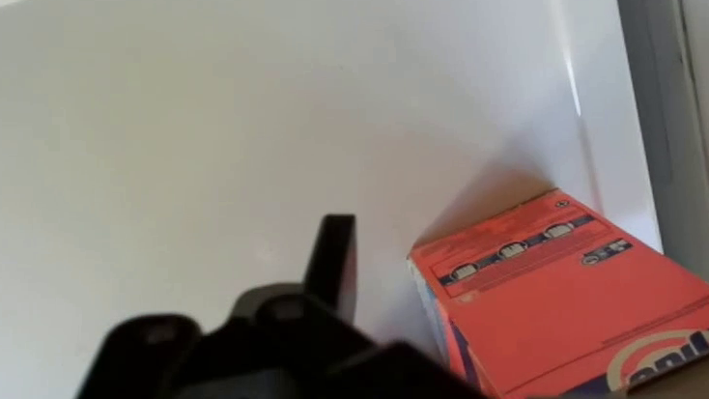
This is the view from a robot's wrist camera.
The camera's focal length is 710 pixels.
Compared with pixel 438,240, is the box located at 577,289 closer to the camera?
Yes.
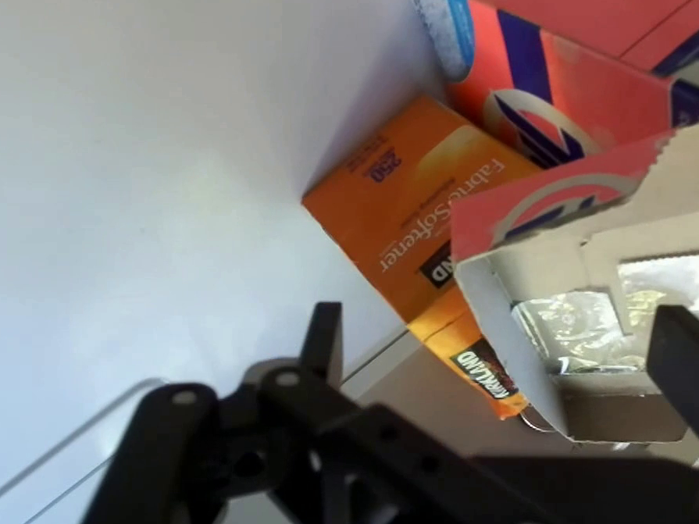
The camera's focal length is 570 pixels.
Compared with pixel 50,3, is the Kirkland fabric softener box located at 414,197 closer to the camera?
No.
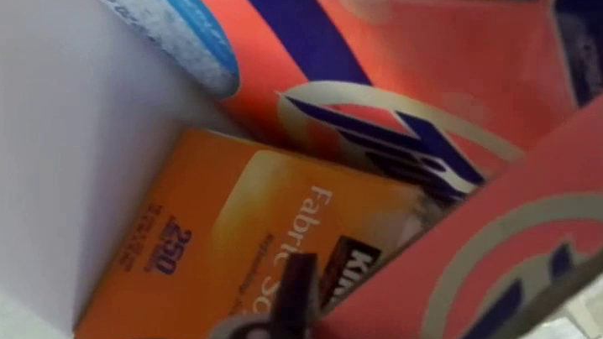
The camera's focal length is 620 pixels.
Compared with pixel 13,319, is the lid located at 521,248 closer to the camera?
Yes.
